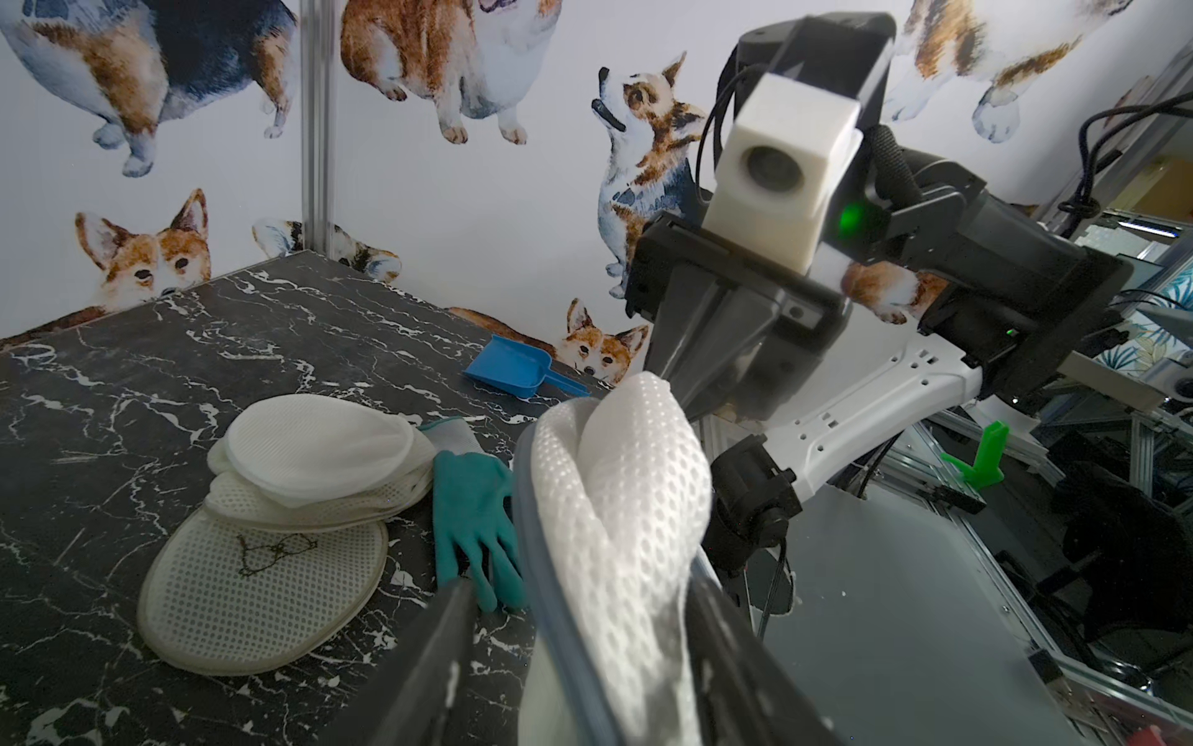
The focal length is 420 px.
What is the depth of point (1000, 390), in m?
0.395
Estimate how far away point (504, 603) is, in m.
0.378
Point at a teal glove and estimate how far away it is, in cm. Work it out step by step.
Position in the image: (474, 480)
Edge pixels: (466, 452), (483, 610)
Apparent size = sqrt((483 - 466)**2 + (610 - 452)**2) = 159 px
Physical size ~ 16.6 cm
Distance = focal length * physical size / apparent size = 420 * 16.6 / 159 = 43.8 cm
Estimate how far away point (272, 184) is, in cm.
67.1
